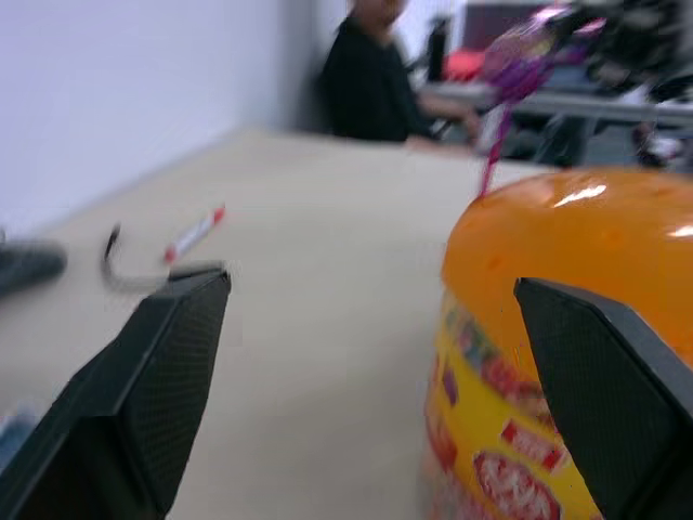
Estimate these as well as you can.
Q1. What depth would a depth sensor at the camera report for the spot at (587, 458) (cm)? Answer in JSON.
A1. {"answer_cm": 7.4}

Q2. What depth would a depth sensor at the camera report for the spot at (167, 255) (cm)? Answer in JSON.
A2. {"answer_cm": 52.4}

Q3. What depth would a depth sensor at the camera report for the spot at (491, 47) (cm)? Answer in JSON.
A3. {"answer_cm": 18.4}

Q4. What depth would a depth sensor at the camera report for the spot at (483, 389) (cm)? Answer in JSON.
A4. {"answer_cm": 15.8}

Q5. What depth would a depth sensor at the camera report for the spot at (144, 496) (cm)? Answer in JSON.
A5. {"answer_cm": 6.4}

